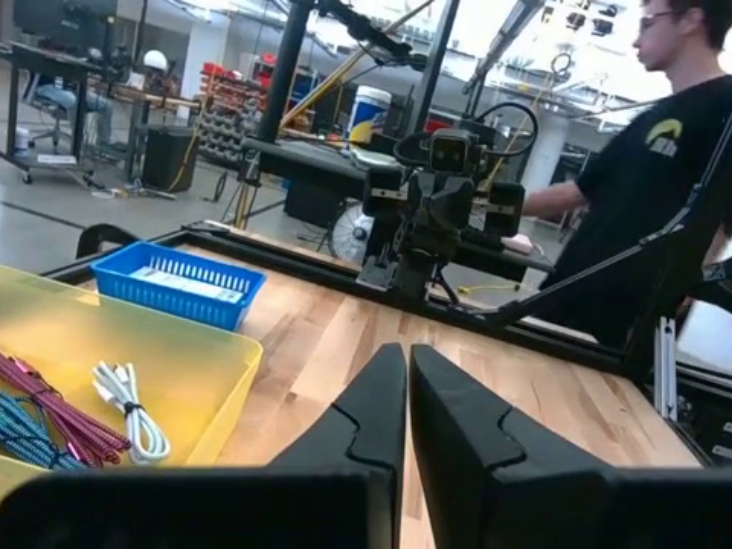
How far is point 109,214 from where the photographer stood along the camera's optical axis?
2553mm

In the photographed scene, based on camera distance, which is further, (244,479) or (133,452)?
(133,452)

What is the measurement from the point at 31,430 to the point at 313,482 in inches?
12.54

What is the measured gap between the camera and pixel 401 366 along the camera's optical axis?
0.091 meters

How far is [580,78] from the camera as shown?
3.437 meters

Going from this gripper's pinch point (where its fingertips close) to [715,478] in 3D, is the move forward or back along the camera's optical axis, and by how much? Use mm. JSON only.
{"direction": "back", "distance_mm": 75}

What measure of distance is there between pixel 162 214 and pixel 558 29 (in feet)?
9.411

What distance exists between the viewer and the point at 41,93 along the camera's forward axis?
3.368 m

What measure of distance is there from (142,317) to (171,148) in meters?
3.271

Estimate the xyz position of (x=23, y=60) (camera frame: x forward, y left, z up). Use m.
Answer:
(3.115, 2.185, 1.368)

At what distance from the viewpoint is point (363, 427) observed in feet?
0.219

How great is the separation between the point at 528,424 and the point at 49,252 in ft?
7.689

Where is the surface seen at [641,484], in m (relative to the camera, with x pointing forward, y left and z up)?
(0.034, -0.019, -0.015)

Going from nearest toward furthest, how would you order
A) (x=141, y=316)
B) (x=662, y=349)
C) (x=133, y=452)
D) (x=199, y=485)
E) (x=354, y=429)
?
(x=199, y=485), (x=354, y=429), (x=133, y=452), (x=141, y=316), (x=662, y=349)

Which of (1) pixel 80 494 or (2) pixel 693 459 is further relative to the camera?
(2) pixel 693 459

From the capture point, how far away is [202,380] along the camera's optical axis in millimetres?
375

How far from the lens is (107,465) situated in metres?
0.264

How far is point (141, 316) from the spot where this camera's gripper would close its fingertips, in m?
0.327

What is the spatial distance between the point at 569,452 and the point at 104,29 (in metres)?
3.962

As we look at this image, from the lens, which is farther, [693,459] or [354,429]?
[693,459]

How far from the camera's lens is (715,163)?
644 millimetres

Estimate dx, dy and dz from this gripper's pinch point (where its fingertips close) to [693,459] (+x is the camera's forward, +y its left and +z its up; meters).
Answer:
(0.389, -0.324, -0.169)

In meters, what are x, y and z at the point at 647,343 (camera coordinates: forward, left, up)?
(0.707, -0.404, -0.100)

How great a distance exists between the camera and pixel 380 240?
0.748 m

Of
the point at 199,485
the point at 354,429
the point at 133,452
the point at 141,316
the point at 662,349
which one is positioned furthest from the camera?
the point at 662,349

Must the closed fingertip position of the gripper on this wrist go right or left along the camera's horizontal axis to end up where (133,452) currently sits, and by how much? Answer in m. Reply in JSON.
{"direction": "left", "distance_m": 0.141}

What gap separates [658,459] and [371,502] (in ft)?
1.838
